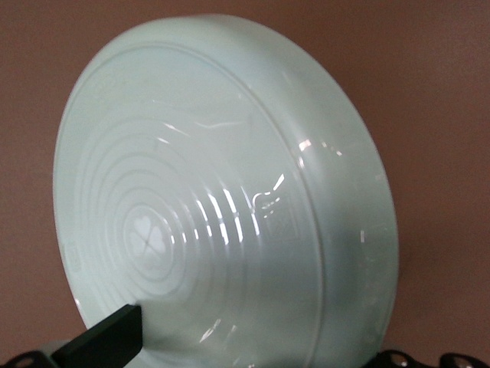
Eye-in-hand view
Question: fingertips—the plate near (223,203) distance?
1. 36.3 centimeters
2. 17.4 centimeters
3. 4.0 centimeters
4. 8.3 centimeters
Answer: 4.

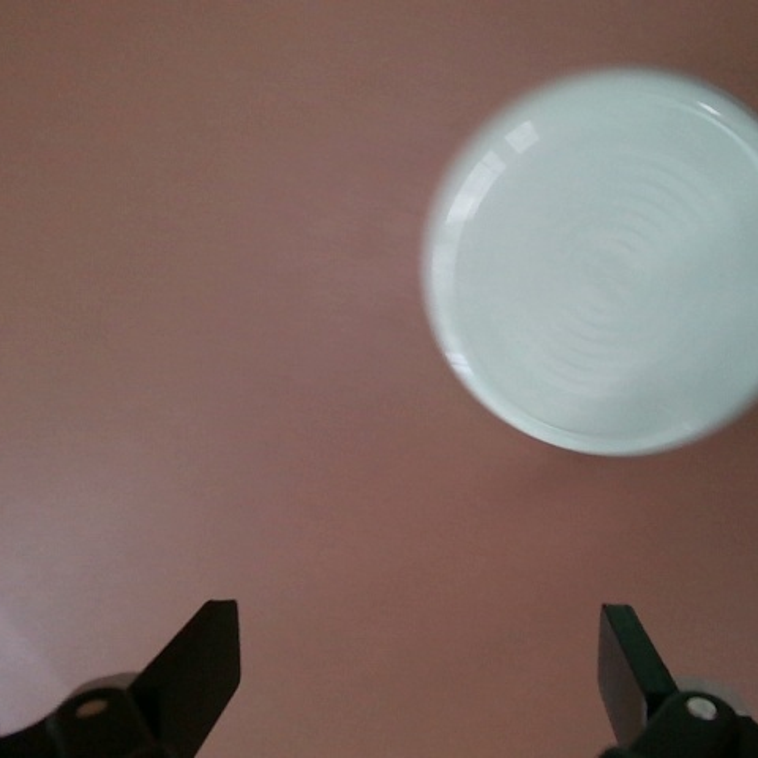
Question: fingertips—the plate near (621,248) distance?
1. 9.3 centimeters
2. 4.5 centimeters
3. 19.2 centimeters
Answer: 3.

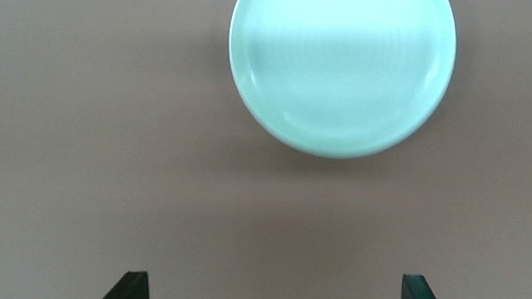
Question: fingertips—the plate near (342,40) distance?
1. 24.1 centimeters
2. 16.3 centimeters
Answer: 1.

